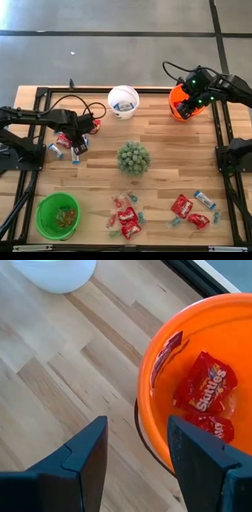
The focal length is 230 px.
forward distance from the gripper tips along the gripper's axis to the orange bucket at 241,379: 178 mm
L/R of the orange bucket at 241,379 w.r.t. gripper: Right
